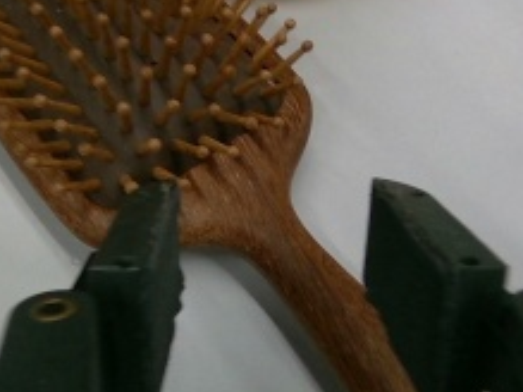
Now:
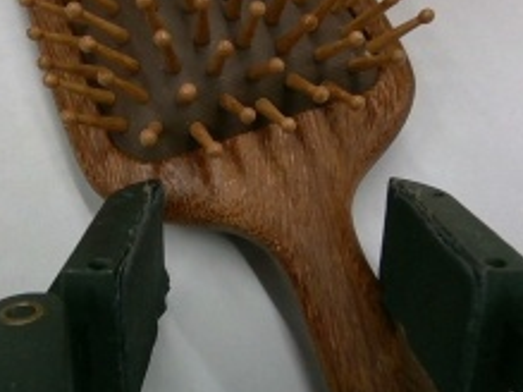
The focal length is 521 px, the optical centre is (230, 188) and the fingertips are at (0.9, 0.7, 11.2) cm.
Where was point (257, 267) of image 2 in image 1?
[232, 270]
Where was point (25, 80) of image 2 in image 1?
out of view
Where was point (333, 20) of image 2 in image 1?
[241, 64]
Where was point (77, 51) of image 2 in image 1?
[48, 131]
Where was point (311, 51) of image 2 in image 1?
[230, 91]
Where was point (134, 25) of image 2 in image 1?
[88, 101]
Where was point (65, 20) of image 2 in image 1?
[34, 109]
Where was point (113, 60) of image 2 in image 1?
[80, 134]
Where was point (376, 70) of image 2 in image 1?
[280, 93]
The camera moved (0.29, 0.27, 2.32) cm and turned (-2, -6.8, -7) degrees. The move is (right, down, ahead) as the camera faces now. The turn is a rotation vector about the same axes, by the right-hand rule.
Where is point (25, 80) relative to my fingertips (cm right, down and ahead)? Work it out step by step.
Same point in image 1: out of view, so can't triangulate
Depth by eye ≈ 13.4 cm
Right of the camera = (x − centre x) × depth / focal length = (25 − 230) × 13.4 / 521 = -5.3 cm
Down from the camera = (y − centre y) × depth / focal length = (80 − 188) × 13.4 / 521 = -2.8 cm
From the fingertips = (right, down, depth) − fingertips = (-5.3, -2.8, 13.4) − (0.9, 0.7, 11.2) = (-6.2, -3.5, 2.2) cm
Between the fingers? no
